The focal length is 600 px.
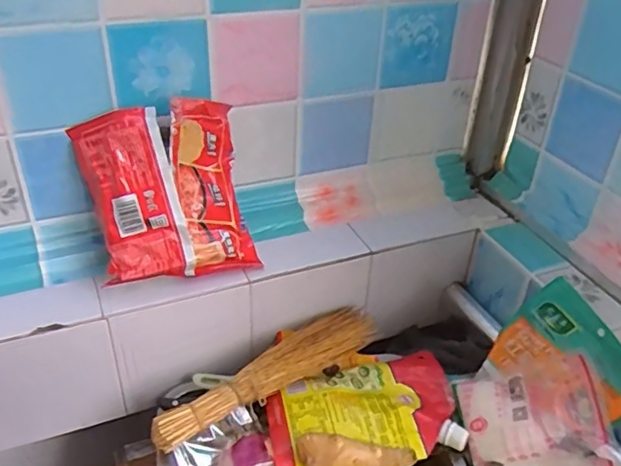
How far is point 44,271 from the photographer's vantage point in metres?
0.630

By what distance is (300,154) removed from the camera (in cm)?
71.7

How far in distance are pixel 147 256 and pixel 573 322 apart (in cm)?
44.0

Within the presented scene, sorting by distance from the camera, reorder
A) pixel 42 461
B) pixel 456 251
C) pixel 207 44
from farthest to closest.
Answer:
1. pixel 456 251
2. pixel 42 461
3. pixel 207 44

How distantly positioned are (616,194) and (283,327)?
0.401 meters

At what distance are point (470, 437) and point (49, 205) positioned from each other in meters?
0.495

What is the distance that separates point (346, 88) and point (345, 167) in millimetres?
101

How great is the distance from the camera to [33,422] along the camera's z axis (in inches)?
24.70

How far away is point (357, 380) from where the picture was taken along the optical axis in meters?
0.664

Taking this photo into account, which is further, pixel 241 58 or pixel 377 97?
pixel 377 97

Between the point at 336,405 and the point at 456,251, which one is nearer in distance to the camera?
the point at 336,405

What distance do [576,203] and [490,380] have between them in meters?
0.245

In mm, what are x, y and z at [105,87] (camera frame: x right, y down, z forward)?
(-215, -153, 628)

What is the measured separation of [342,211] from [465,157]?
19.6 cm

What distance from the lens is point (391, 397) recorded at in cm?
64.4

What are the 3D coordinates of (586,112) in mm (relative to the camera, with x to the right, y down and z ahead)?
(311, -136, 672)

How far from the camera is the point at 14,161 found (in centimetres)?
58.7

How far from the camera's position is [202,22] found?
0.583 meters

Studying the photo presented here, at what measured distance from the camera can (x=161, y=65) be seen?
1.945ft

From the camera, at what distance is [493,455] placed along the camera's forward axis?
0.583m

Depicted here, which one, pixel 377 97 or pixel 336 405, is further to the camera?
pixel 377 97

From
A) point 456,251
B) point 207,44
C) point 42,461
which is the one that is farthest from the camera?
point 456,251

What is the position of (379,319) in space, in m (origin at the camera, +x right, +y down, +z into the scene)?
(0.088, 0.111, 0.768)
